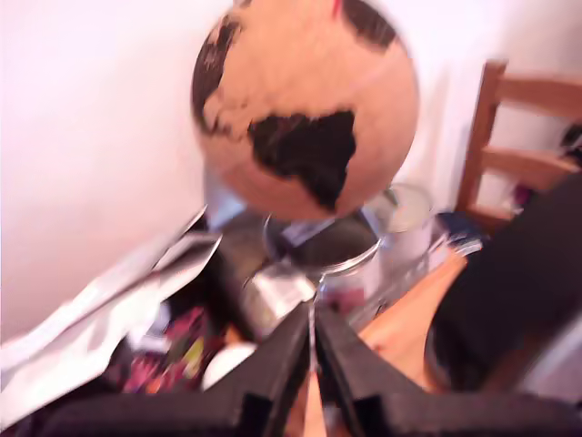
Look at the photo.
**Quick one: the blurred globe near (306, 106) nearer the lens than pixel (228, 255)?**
yes

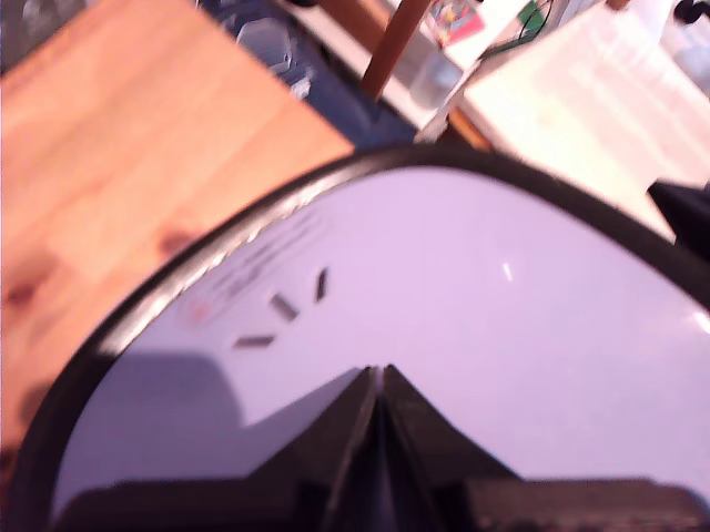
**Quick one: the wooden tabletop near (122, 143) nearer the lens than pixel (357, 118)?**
yes

